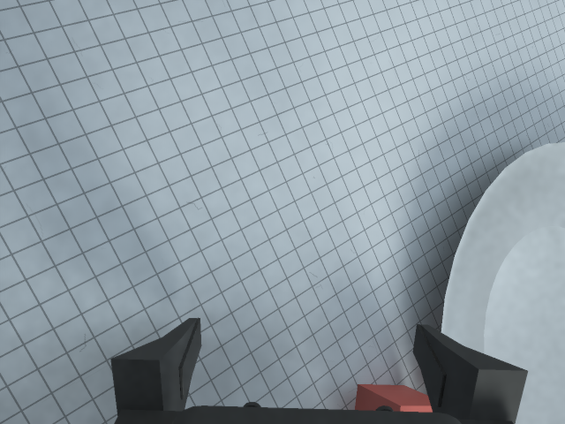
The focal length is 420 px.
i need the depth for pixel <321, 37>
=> roughly 207mm
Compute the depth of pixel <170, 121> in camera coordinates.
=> roughly 171mm
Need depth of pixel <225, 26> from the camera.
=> roughly 184mm
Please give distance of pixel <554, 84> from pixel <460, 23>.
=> roughly 96mm
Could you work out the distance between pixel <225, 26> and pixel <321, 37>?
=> roughly 50mm
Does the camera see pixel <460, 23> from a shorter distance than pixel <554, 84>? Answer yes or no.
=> yes
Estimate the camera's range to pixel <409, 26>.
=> roughly 234mm
